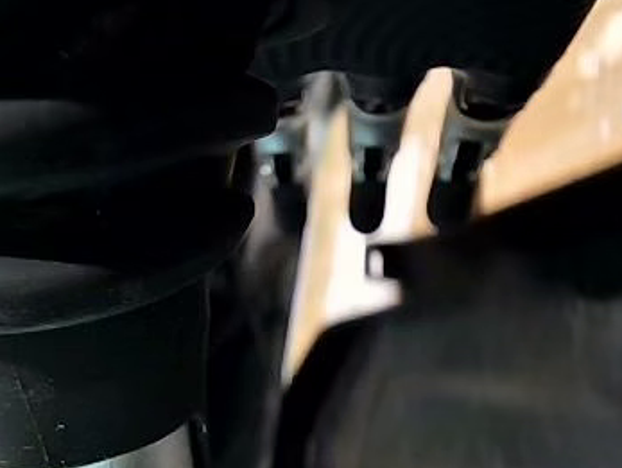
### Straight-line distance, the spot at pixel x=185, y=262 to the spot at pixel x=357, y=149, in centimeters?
11.7cm or so.

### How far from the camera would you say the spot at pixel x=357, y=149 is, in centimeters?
Estimated at 17.6cm.

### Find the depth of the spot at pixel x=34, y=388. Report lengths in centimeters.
It's roughly 6.6cm from the lens.

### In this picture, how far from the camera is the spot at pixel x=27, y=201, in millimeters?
Roughly 56mm from the viewpoint.

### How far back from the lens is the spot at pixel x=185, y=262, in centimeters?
Maybe 6.6cm.

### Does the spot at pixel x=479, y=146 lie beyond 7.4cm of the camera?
yes

